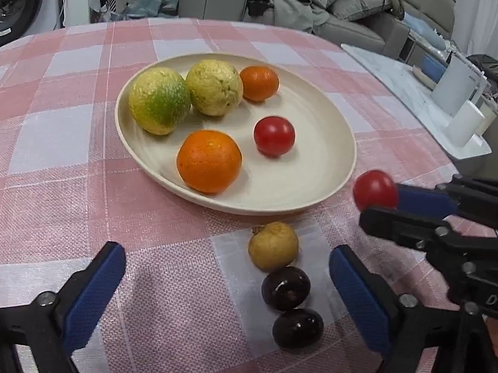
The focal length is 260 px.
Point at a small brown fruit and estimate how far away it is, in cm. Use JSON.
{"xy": [273, 245], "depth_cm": 13.0}
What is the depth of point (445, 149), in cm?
48.2
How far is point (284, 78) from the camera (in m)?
0.262
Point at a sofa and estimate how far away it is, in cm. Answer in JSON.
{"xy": [351, 35], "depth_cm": 117.2}
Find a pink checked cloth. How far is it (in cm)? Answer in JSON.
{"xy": [23, 169], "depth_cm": 15.4}
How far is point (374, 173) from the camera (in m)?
0.133
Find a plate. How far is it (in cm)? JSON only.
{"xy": [334, 169], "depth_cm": 19.1}
